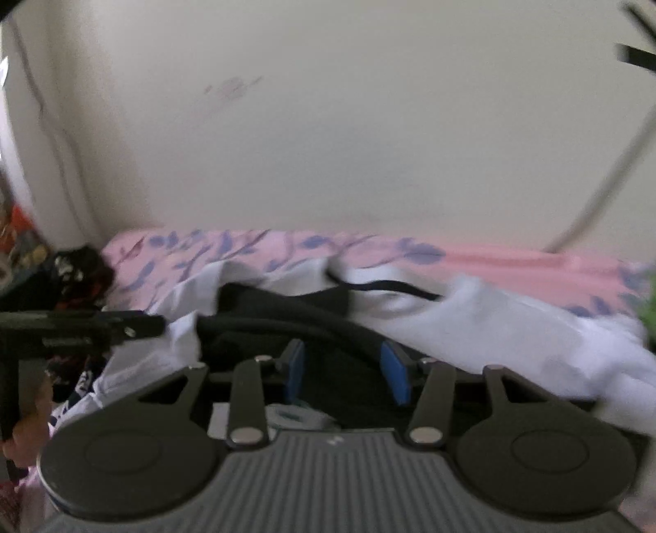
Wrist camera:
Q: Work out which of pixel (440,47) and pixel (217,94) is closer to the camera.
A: pixel (440,47)
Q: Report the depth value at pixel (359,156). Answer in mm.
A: around 310 mm
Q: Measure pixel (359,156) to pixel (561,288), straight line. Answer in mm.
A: around 262 mm
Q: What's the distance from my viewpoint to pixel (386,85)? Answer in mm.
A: around 250 mm
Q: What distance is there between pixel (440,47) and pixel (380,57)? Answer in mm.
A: around 58 mm
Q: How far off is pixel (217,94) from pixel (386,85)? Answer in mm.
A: around 216 mm
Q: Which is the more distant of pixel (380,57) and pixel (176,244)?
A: pixel (176,244)
